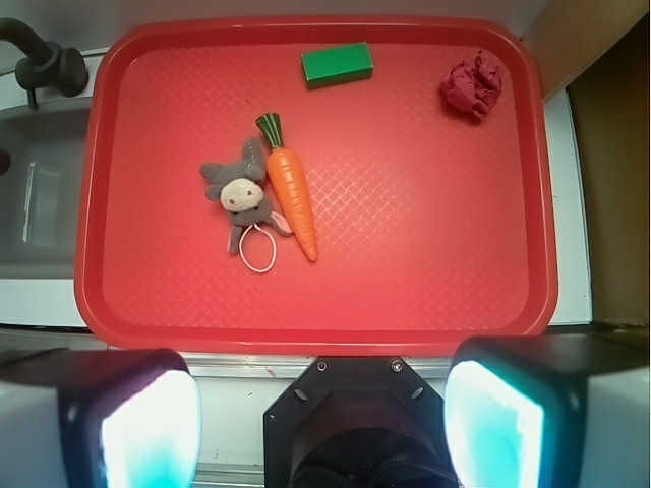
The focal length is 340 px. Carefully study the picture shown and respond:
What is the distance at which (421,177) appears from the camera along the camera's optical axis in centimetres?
27.8

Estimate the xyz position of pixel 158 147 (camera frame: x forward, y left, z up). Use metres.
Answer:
(0.284, 0.130, 0.087)

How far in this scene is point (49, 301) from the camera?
0.941 feet

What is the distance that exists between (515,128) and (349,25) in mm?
169

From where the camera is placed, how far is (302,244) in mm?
267

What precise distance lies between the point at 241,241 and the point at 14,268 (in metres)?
0.221

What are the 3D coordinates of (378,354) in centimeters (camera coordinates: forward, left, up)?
(25.0, -5.2, -7.9)

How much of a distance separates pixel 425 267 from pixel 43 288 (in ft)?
1.104

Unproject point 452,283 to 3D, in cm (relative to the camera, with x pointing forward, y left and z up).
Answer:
(26.9, -11.6, -2.8)

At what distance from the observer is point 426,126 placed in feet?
0.925

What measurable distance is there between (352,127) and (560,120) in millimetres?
193

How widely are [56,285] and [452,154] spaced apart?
0.366 meters

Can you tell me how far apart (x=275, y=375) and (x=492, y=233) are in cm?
21.4

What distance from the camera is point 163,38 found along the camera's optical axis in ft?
0.939

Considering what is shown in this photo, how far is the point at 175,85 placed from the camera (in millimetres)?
290

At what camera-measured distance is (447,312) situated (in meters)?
0.267

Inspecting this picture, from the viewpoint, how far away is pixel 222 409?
269mm

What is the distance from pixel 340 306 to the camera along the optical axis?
0.268m
